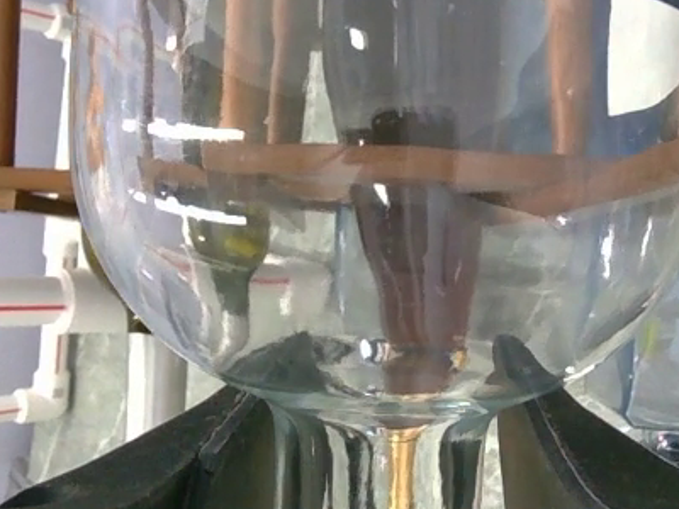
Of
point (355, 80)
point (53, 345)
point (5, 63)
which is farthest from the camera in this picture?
point (53, 345)

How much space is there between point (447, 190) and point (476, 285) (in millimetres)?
13

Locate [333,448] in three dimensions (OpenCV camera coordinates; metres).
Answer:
(-0.001, 0.029, 0.111)

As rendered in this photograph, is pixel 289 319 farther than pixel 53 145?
No

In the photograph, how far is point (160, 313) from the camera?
0.101 meters

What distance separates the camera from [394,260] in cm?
8.7

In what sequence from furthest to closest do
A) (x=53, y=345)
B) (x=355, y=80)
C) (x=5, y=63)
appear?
1. (x=53, y=345)
2. (x=5, y=63)
3. (x=355, y=80)

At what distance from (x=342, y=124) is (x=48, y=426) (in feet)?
2.716

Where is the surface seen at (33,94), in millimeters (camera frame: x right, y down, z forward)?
(-304, -161, 779)

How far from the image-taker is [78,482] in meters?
0.081

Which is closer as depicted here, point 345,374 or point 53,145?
point 345,374

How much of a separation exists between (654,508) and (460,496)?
0.080 metres

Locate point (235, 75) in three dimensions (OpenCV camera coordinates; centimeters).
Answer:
(-1.2, -2.1, 8.7)

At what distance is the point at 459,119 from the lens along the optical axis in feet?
0.272

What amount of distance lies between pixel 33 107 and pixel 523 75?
78.3 centimetres

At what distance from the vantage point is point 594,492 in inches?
2.73

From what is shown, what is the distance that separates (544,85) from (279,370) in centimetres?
4.8

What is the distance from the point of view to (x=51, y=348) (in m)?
0.779

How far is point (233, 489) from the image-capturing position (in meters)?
0.085

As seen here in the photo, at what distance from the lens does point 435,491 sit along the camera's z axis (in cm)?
11.1

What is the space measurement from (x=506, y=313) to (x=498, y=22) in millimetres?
35

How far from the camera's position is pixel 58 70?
787mm
